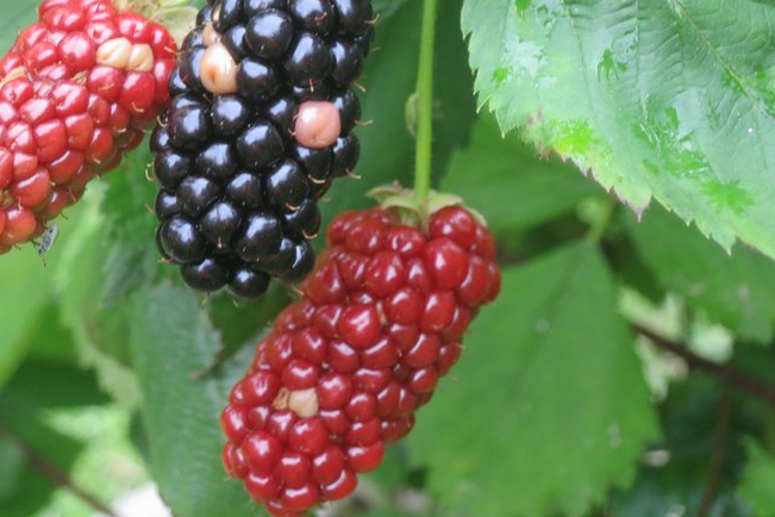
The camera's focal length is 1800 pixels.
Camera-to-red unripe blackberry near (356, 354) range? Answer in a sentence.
The camera depth at the red unripe blackberry near (356, 354) is 155 mm.
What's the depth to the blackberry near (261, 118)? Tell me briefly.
The blackberry near (261, 118) is at a depth of 144 mm.
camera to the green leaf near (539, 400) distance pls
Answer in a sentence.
The distance between the lens and the green leaf near (539, 400) is 255 mm.
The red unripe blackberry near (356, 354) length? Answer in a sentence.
A ruler laid along the red unripe blackberry near (356, 354) would read about 31 mm.
